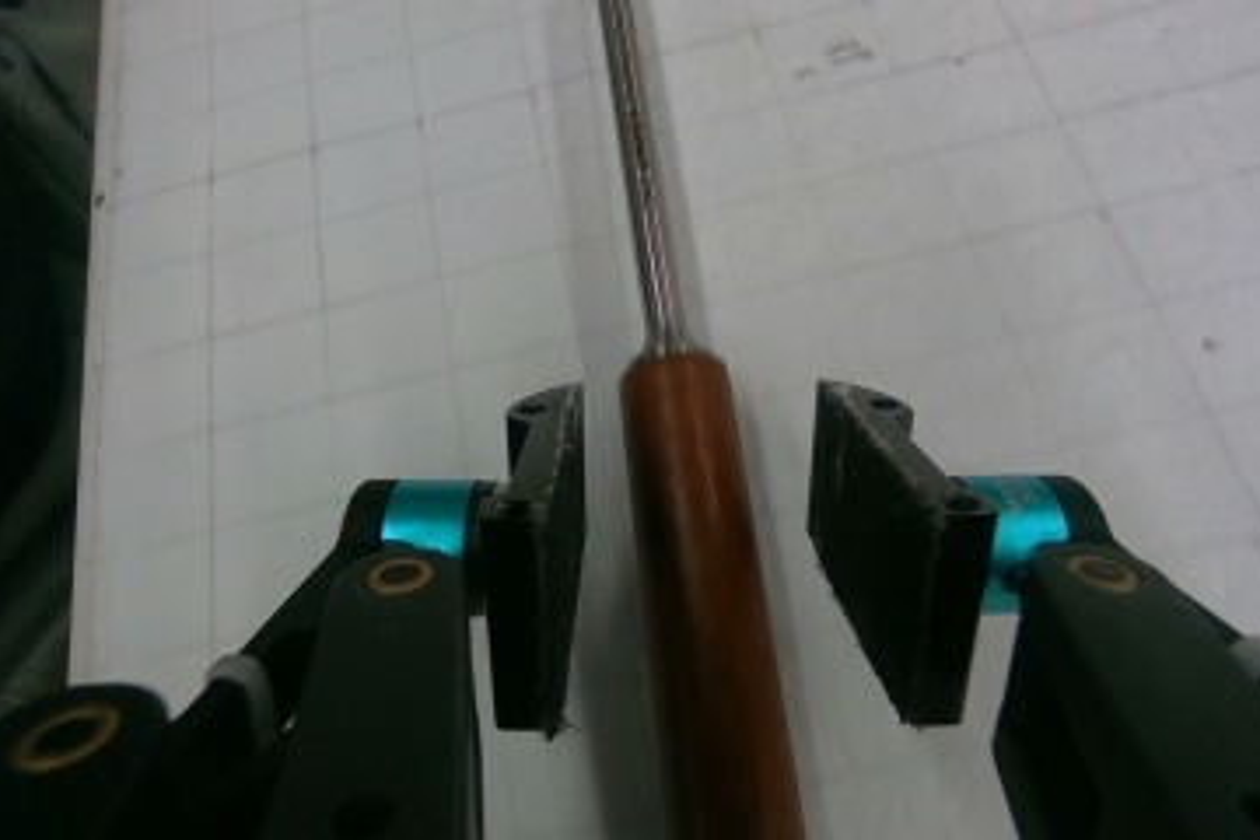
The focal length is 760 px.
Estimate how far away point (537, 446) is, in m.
0.084
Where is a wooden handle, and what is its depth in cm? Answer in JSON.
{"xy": [719, 691], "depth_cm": 10.1}
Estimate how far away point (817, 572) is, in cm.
11.9
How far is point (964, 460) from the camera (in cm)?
12.2
